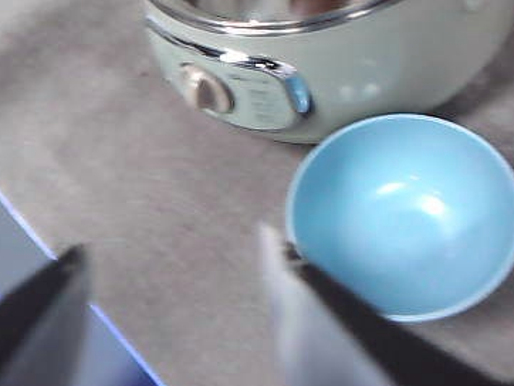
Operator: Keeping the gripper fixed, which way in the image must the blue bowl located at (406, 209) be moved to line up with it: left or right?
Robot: left
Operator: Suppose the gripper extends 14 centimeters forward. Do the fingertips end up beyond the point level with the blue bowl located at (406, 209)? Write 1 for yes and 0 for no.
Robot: 0
